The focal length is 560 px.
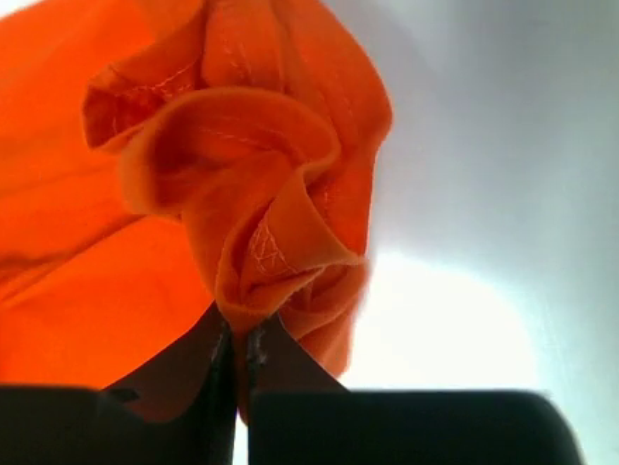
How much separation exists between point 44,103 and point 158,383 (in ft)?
0.818

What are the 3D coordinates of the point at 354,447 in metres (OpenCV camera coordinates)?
(0.003, 0.012, 0.032)

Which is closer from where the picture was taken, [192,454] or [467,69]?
[192,454]

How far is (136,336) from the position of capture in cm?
29.6

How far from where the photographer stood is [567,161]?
0.232 meters

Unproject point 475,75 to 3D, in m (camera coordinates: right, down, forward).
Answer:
(0.068, -0.065, 0.233)

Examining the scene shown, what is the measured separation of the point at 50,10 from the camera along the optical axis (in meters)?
0.270

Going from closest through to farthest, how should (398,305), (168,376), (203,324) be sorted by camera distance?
(168,376)
(203,324)
(398,305)

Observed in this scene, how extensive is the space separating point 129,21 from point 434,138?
154 millimetres

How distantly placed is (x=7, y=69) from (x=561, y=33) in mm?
266

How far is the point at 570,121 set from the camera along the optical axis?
0.229m

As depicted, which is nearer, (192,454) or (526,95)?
(192,454)

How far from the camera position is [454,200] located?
246 millimetres

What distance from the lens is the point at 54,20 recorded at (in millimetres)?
270

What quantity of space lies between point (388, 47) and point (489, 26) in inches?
1.60

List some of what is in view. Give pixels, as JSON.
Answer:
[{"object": "orange t-shirt", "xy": [255, 199]}]

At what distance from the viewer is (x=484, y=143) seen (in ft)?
0.780

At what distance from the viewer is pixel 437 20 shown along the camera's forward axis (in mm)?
232
